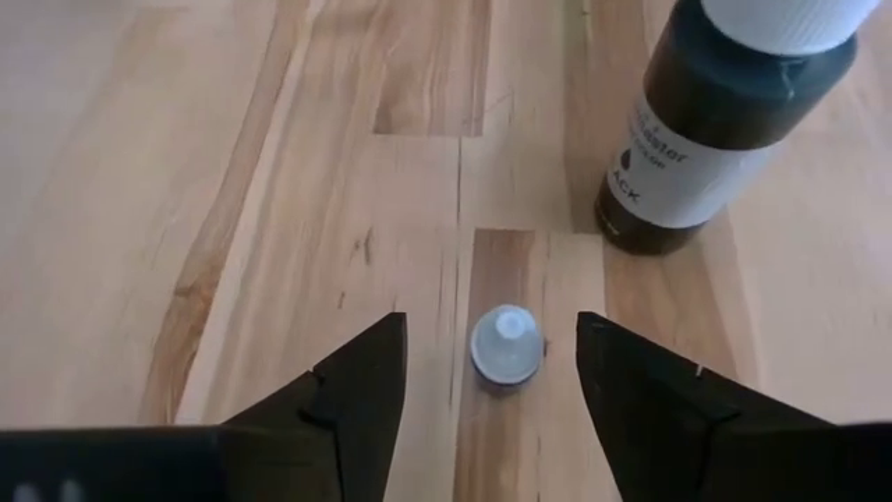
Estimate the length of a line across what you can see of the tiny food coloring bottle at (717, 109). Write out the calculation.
Physical size ≈ 3.2 cm
Edge pixels: (645, 77), (783, 139)
Size in the image = √((783 − 645)² + (139 − 77)²) = 151 px
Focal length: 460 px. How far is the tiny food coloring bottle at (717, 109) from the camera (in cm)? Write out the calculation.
Depth = focal length × physical size / size in the image = 460 × 3.2 / 151 = 9.7 cm
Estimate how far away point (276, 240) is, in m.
0.163
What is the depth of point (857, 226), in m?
0.151
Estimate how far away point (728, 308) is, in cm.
14.3
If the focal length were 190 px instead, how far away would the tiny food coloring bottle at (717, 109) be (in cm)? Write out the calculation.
Depth = focal length × physical size / size in the image = 190 × 3.2 / 151 = 4.0 cm
